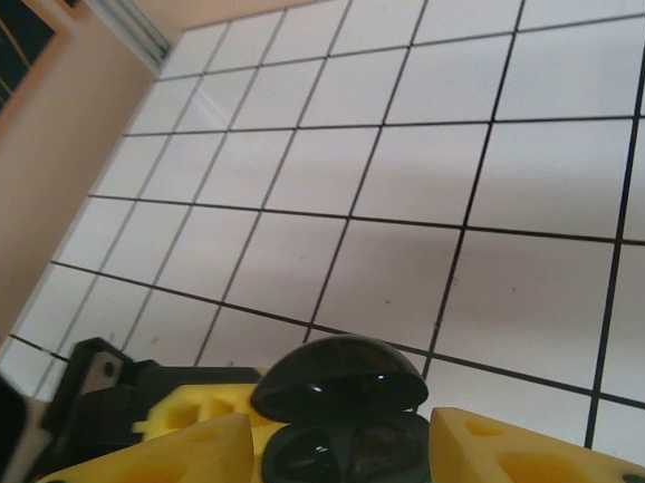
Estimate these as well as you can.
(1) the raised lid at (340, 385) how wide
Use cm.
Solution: about 2.2 cm
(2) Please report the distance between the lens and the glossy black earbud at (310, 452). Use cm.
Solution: about 11.4 cm
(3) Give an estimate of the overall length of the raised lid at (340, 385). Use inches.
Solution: about 1.7 in
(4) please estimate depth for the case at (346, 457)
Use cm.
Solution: about 10.8 cm
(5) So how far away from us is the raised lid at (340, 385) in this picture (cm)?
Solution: about 11.1 cm
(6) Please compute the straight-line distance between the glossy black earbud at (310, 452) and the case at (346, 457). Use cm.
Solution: about 1.1 cm
